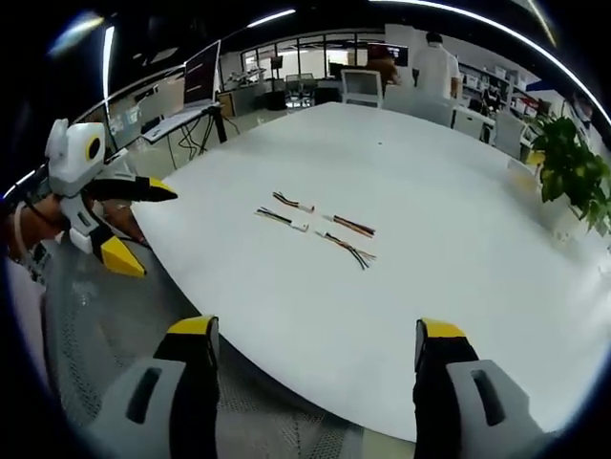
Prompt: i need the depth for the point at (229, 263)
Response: roughly 26.4 cm

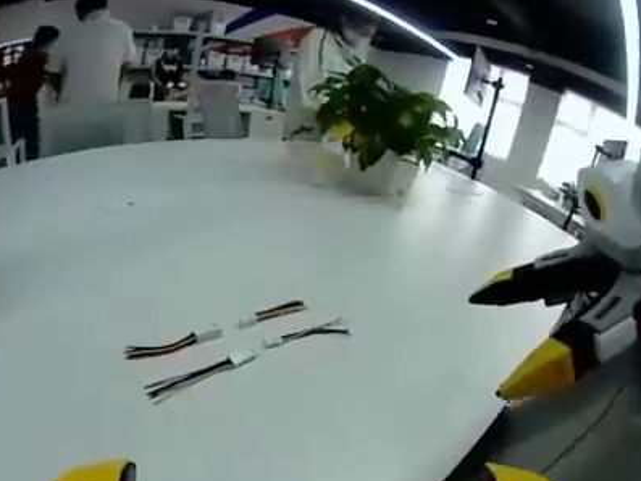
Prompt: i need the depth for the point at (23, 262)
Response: roughly 33.9 cm

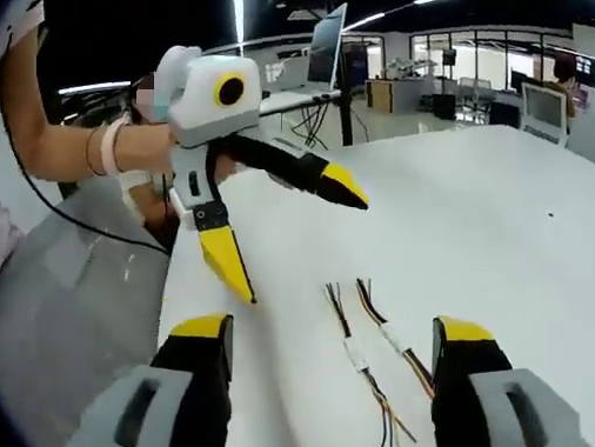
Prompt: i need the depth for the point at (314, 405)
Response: roughly 15.8 cm

